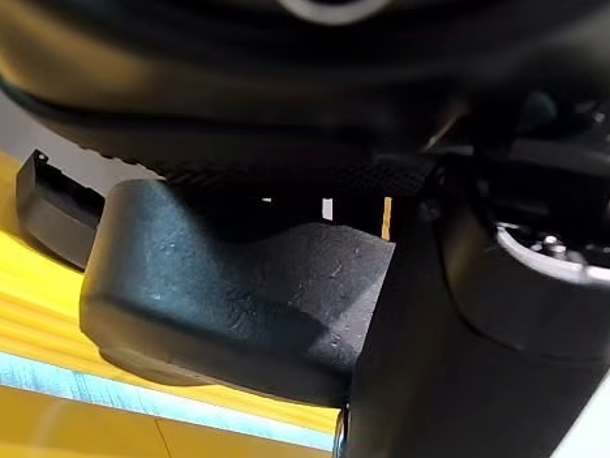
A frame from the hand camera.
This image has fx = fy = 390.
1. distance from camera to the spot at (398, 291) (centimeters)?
7.1
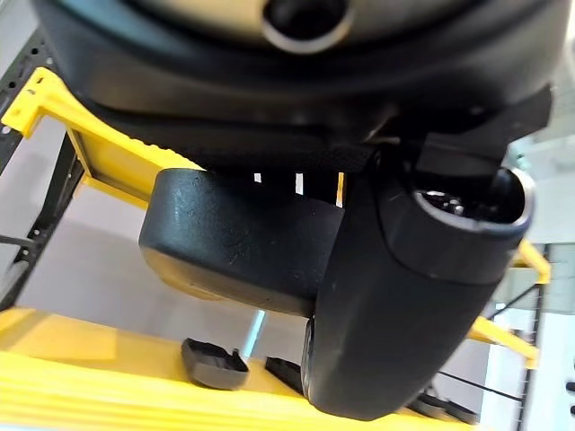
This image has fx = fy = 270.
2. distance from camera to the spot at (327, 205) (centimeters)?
9.9
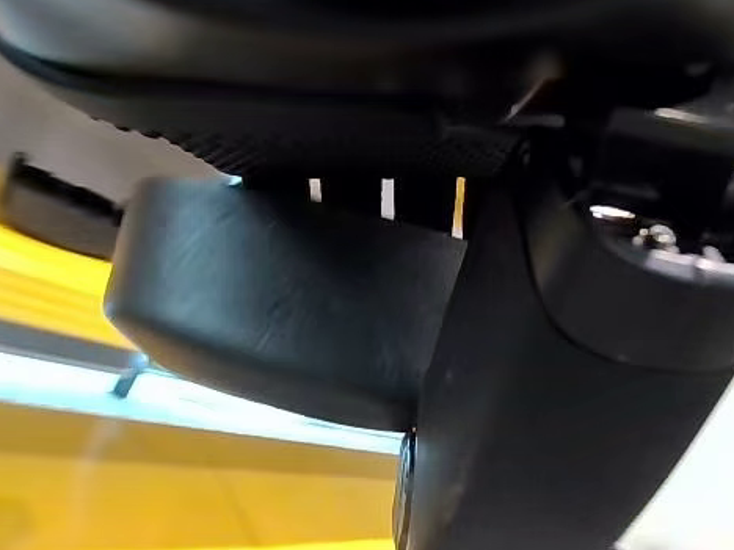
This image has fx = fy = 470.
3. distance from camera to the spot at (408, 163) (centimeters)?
8.0
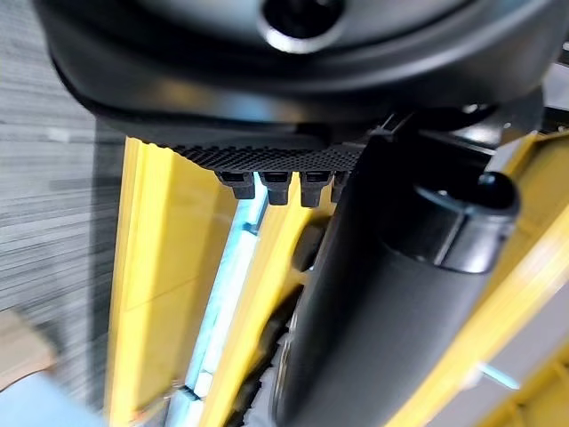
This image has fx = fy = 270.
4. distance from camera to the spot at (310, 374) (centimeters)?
8.6
